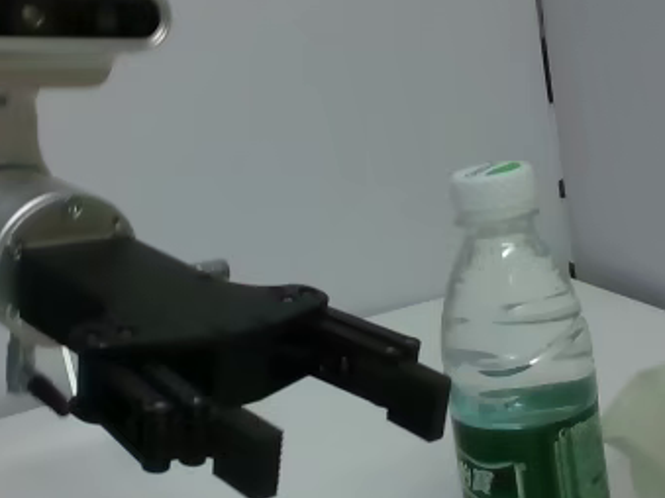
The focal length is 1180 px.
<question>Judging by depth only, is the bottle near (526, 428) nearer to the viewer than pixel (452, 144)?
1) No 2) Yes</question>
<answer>2</answer>
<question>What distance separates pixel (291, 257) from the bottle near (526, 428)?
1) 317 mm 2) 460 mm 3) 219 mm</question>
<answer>2</answer>
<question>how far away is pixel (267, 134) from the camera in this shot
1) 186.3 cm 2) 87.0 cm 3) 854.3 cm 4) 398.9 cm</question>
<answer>2</answer>
